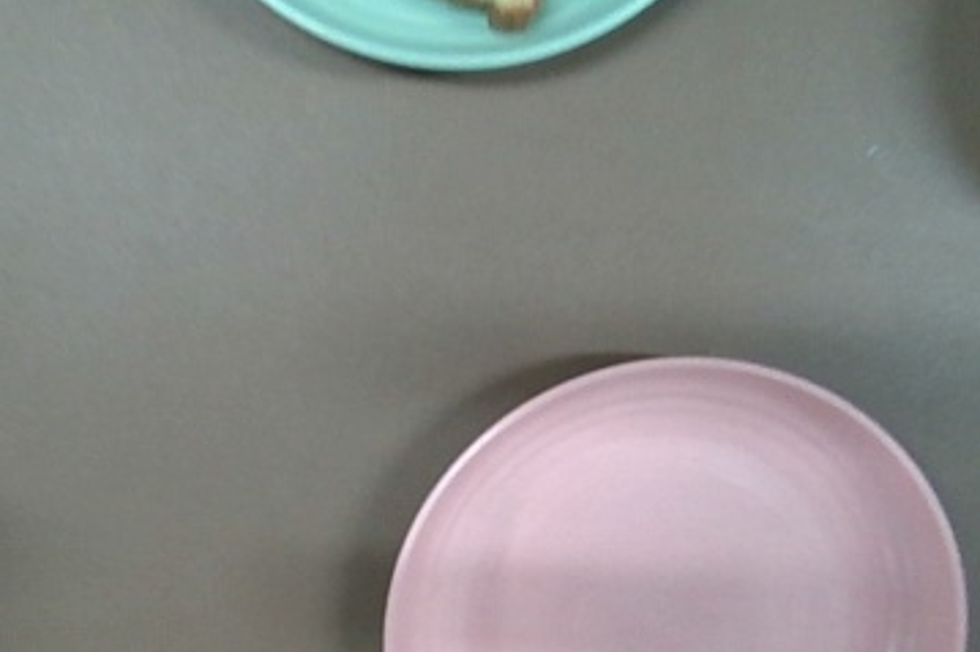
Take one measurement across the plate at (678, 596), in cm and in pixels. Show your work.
True span: about 20.0 cm
Edge pixels: (386, 627), (964, 627)
Span in pixels = 964 - 386 = 578 px
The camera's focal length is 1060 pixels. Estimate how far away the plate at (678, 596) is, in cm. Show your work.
Depth = focal length * true span / span in pixels = 1060 * 20.0 / 578 = 36.7 cm
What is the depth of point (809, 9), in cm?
34.2
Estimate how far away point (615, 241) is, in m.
0.359
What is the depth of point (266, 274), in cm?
36.2
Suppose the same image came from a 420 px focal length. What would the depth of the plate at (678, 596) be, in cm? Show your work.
Depth = focal length * true span / span in pixels = 420 * 20.0 / 578 = 14.5 cm
